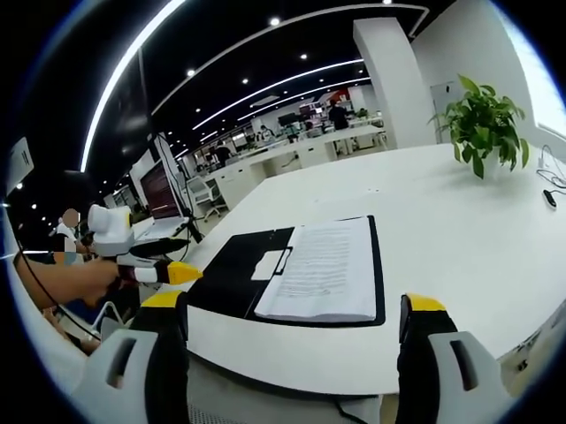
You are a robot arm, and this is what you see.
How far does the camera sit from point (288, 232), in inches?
roughly 21.9 in
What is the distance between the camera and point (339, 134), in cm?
roughly 270.7 cm
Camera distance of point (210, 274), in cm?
roughly 49.1 cm
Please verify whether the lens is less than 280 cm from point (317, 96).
no
